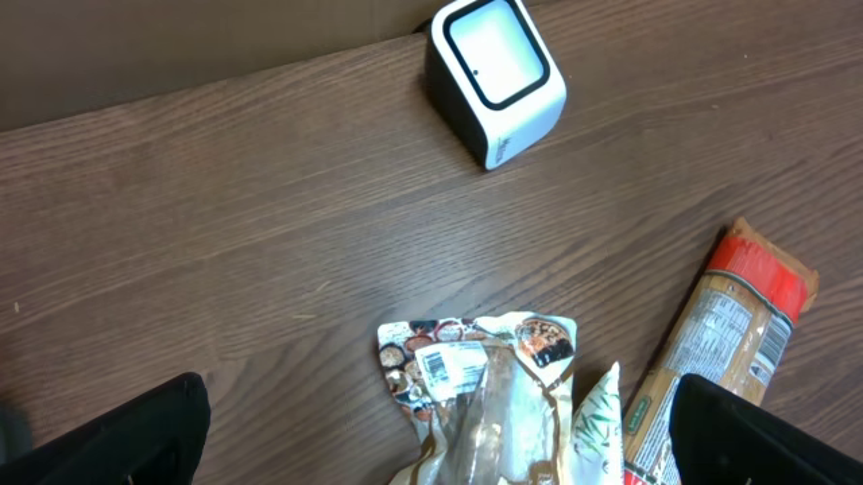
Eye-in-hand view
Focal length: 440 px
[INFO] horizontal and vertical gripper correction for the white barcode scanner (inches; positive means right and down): 2.0, -1.2
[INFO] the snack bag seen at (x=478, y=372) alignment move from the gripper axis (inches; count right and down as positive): 1.3, 5.8
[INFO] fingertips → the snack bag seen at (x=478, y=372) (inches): 9.0
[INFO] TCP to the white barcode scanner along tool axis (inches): 11.8
